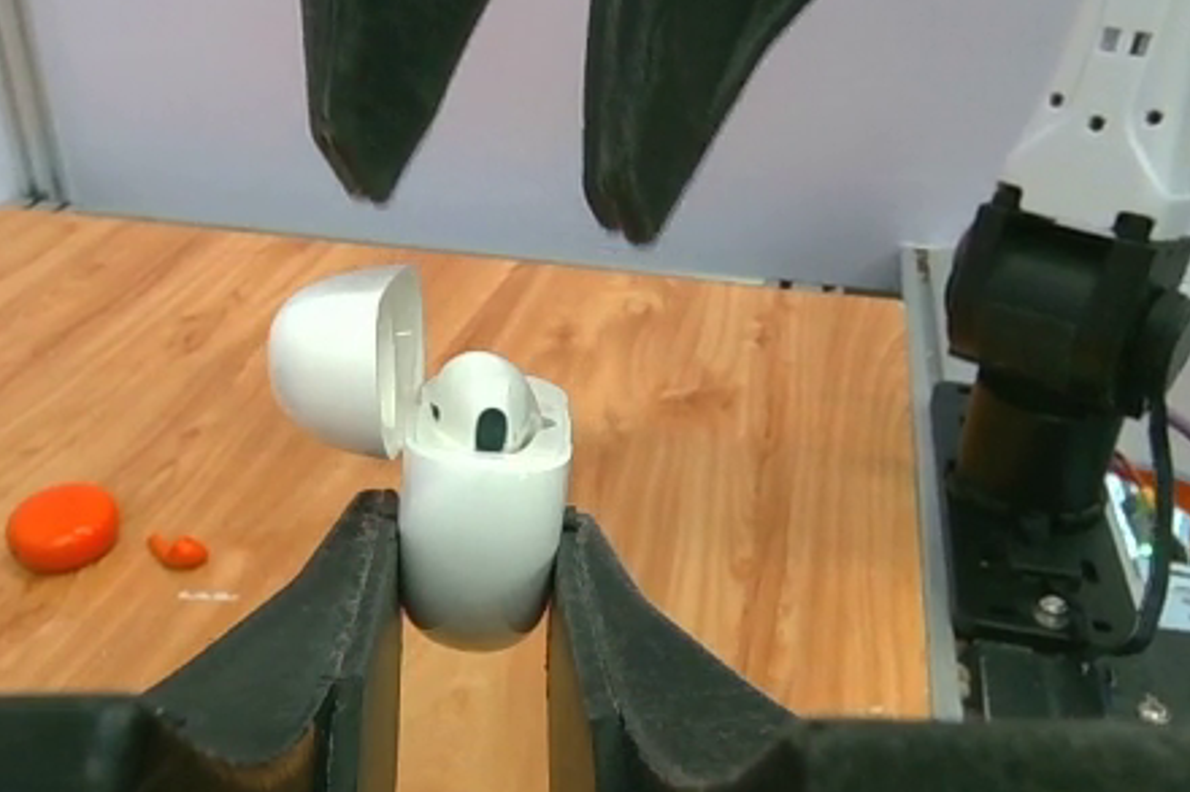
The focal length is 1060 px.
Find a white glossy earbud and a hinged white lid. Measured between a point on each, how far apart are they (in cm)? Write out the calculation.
White glossy earbud: at (480, 398), depth ≈ 12.4 cm
Hinged white lid: at (347, 336), depth ≈ 12.4 cm
Difference in the image plane ≈ 1.7 cm
Depth difference = 12.4 − 12.4 = 0.0 cm
Straight-line distance = √(difference in the image plane² + depth difference²) = √(1.7² + 0.0²) = 1.7 cm
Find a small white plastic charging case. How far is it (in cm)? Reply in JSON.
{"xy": [480, 512], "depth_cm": 11.9}
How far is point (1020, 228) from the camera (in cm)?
41.4
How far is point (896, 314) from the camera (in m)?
0.671
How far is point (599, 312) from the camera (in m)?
0.683
